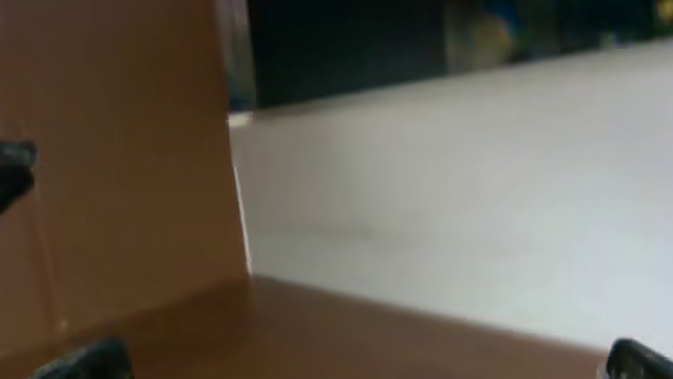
**Question:** Give the depth of the spot at <193, 24> relative to the camera. Use a full sentence.
**Answer:** The camera depth at the spot at <193, 24> is 108.2 cm.

**Question:** Less than 53 cm from the camera: is that where the brown panel at <61, 153> is? True or false?
**Answer:** false

**Question:** Please estimate how far the brown panel at <61, 153> lies from the spot at <176, 175>. Use a full sentence.
**Answer:** The distance from the brown panel at <61, 153> to the spot at <176, 175> is 22.4 cm.

**Question:** How far is the spot at <428, 270> from where the picture was taken? Use a full sentence.
**Answer:** Measured from the camera, the spot at <428, 270> is 81.7 cm away.

**Question:** How far away from the viewer does the spot at <204, 11> sit? Use a full sentence.
**Answer:** The depth of the spot at <204, 11> is 110.2 cm.

**Question:** What's the range from the camera to the spot at <404, 264>? Use a full sentence.
**Answer:** The camera depth at the spot at <404, 264> is 85.4 cm.

**Question:** Camera distance of the spot at <176, 175>? Use a full sentence.
**Answer:** The spot at <176, 175> sits 106.3 cm from the camera.

**Question:** Find the difference in distance from the camera, the spot at <55, 157> versus the spot at <420, 354>. Use a full sentence.
**Answer:** Taking the spot at <420, 354> as the reference, the spot at <55, 157> is farther away by 23.4 cm.

